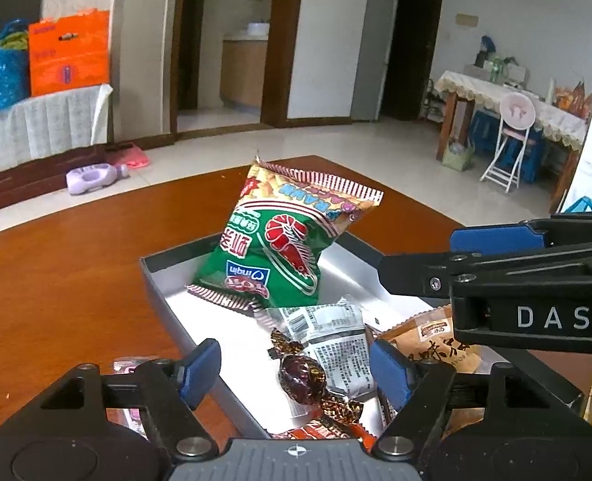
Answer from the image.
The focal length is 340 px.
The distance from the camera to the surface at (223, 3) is 10 ft.
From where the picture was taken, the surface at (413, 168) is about 8 ft away.
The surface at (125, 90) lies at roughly 6 ft from the camera.
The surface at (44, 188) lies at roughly 4 ft from the camera.
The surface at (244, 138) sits 8 ft from the camera.
